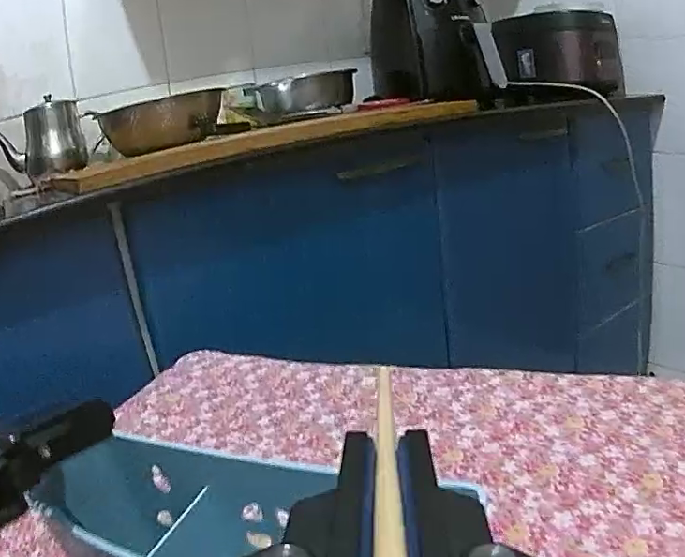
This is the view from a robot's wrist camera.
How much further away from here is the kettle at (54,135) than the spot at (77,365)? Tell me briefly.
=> The difference in camera distance, the kettle at (54,135) minus the spot at (77,365), is 11.6 in.
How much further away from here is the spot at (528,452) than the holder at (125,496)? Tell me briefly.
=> The difference in camera distance, the spot at (528,452) minus the holder at (125,496), is 3.9 in.
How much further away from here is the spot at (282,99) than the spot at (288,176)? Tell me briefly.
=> The difference in camera distance, the spot at (282,99) minus the spot at (288,176), is 12.7 in.
